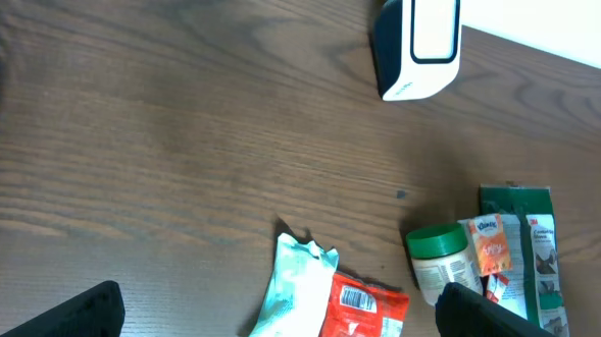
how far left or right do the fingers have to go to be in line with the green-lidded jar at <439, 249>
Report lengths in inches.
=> Right: 7.2 inches.
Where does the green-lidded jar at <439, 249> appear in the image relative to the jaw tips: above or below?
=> Above.
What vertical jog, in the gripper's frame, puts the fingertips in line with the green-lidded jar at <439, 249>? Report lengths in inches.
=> Down: 6.3 inches.
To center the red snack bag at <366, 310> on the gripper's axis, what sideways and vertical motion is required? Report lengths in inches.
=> Right: 3.9 inches; down: 8.4 inches.
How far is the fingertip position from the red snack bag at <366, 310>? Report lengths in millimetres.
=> Approximately 304 millimetres.
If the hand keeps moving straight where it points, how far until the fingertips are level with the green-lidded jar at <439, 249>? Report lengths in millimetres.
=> Approximately 230 millimetres.
